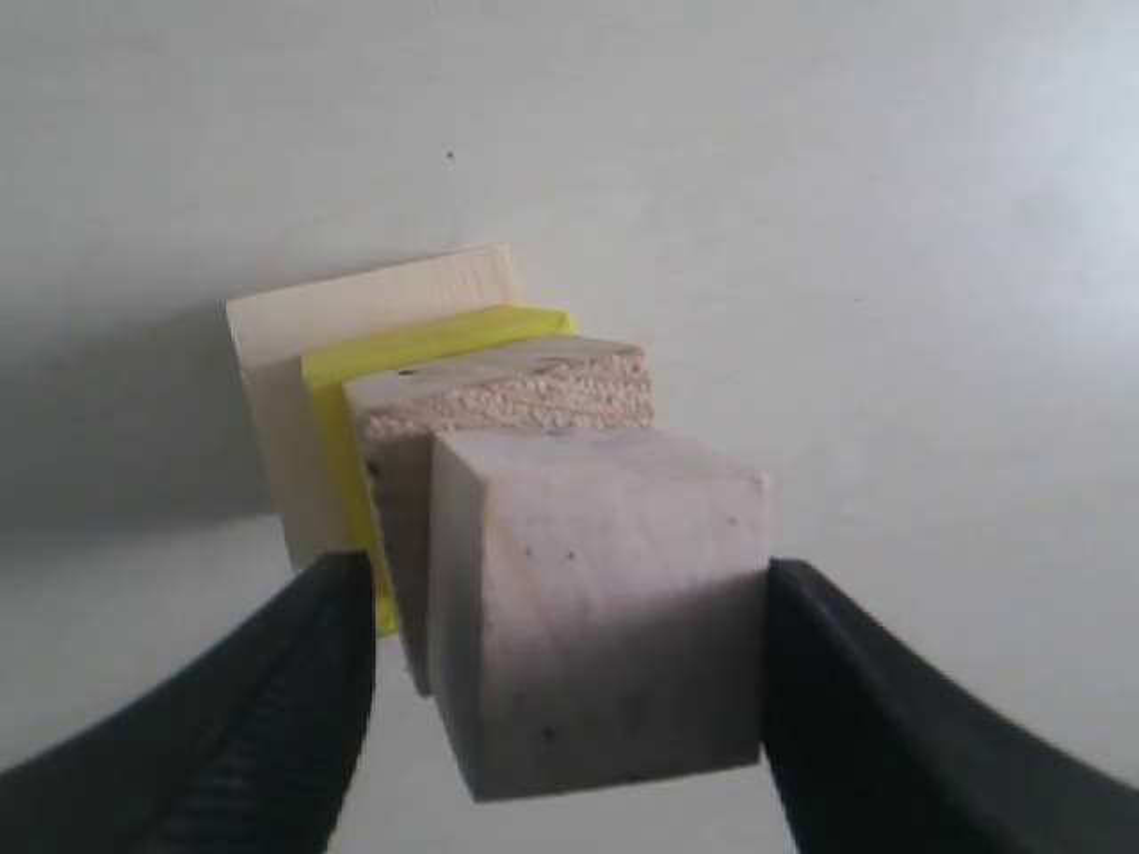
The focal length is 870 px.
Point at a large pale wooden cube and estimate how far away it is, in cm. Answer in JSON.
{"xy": [598, 555], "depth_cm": 10.7}
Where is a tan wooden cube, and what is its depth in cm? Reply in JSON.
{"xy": [563, 381], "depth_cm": 14.7}
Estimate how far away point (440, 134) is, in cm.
31.8
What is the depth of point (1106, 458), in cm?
42.7
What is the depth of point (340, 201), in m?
0.31
